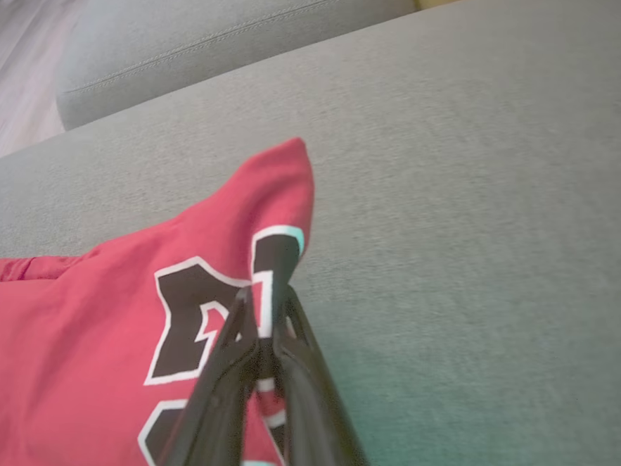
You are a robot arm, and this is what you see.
Query: Tell me: pixel <22, 180> or pixel <559, 139>, which is nearer the camera?
a) pixel <22, 180>
b) pixel <559, 139>
Result: b)
Query: Q: distance between pixel <351, 150> and pixel <441, 110>?
a) 10.6 cm
b) 6.4 cm
c) 3.8 cm
d) 2.3 cm
Result: b)
Query: Is pixel <351, 150> more than 37 cm from where the picture was taken?
a) No
b) Yes
Result: a)
Query: Need the closer of pixel <441, 110> and pixel <612, 249> to the camera.
a) pixel <612, 249>
b) pixel <441, 110>
Result: a)
Query: Compute the depth of pixel <296, 10> in camera coordinates.
a) 47.2 cm
b) 95.4 cm
Result: a)
